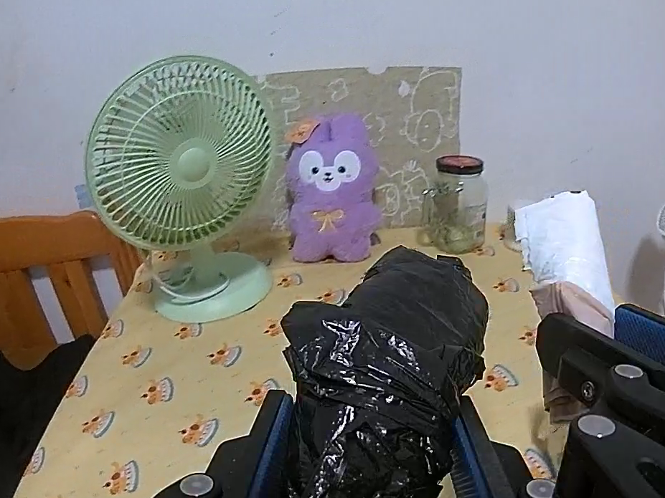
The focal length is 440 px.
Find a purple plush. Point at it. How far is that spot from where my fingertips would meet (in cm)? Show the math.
Where the fingertips would meet: pixel (363, 403), depth ≈ 13.1 cm
Purple plush: pixel (333, 216), depth ≈ 63.1 cm
Ahead = object depth − fingertip depth = 63.1 − 13.1 = 50.0 cm
Right of the fingertips ≈ -4.4 cm
Down from the fingertips ≈ -13.9 cm
Distance = √(ahead² + right² + down²) = √(50.0² + (-4.4)² + (-13.9)²) = 52.1 cm
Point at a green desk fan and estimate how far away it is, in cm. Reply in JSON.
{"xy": [178, 148], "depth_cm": 39.4}
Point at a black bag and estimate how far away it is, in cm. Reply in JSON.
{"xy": [381, 368], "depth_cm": 10.0}
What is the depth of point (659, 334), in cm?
11.5
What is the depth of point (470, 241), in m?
0.669
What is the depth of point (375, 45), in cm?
61.6
